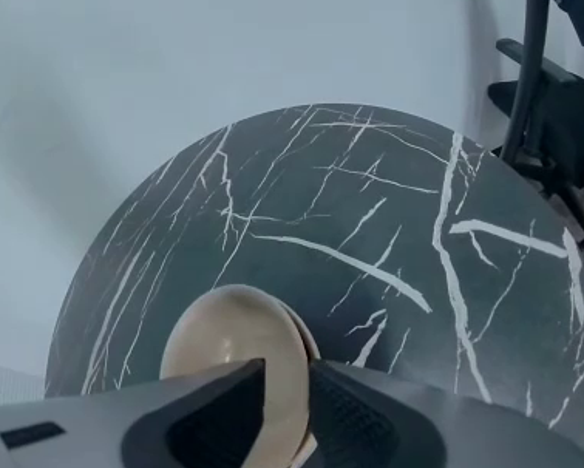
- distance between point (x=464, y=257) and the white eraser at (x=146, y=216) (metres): Not in view
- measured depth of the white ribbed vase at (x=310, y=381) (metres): White ribbed vase not found
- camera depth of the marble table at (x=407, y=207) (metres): 0.196
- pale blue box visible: No
